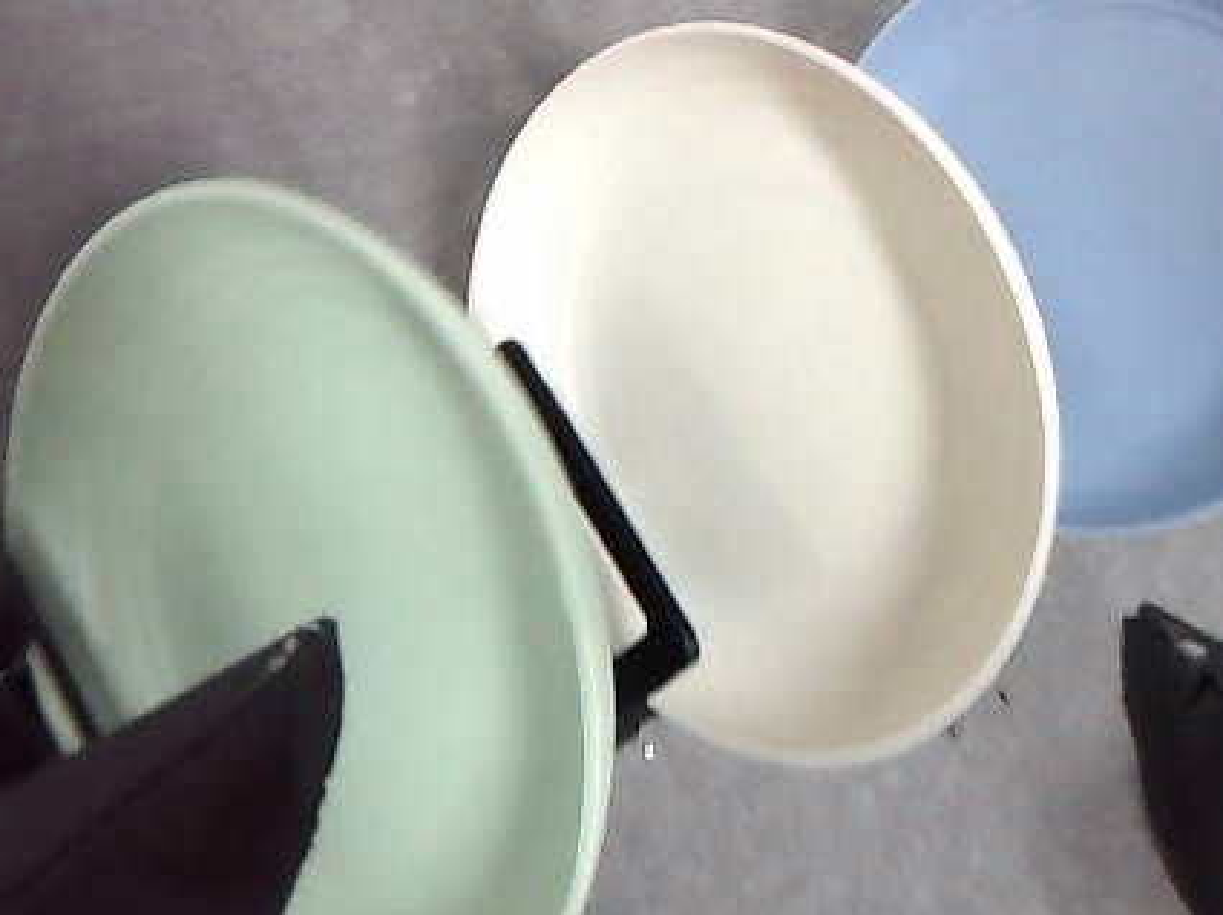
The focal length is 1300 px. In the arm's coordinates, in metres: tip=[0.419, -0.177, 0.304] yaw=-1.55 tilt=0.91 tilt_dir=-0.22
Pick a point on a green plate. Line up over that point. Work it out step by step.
Green plate: at (412, 594)
Going straight down, the gripper lands at: (504, 904)
Gap right in the picture ≈ -0.027 m
Gap up in the picture ≈ 0.066 m
Picture right, in the arm's axes = (cos(yaw), sin(yaw)) = (cos(-1.55), sin(-1.55)) = (0.021, -1.000)
Picture up, in the arm's axes = (-sin(yaw), cos(yaw)) = (1.000, 0.021)
Move = gap right × picture right + gap up × picture up = -0.027 × (0.021, -1.000) + 0.066 × (1.000, 0.021) = (0.065, 0.028) m
New position = tip + move = (0.419, -0.177) + (0.065, 0.028) = (0.484, -0.149) m
Length of the move = √(0.065² + 0.028²) = 0.071 m
Lined up before the move (within 0.02 m)? 0.071 ≥ 0.02, so no
